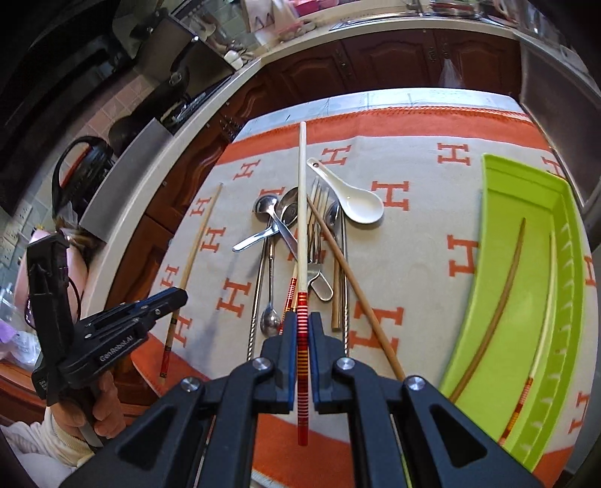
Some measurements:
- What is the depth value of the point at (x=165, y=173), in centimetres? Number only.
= 47.1
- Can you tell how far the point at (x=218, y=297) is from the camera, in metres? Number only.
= 0.286
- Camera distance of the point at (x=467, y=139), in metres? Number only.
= 0.227
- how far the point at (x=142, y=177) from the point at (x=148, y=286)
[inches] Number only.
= 11.1
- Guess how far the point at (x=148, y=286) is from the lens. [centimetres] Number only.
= 47.7
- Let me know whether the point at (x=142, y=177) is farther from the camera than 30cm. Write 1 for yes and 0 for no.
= 1
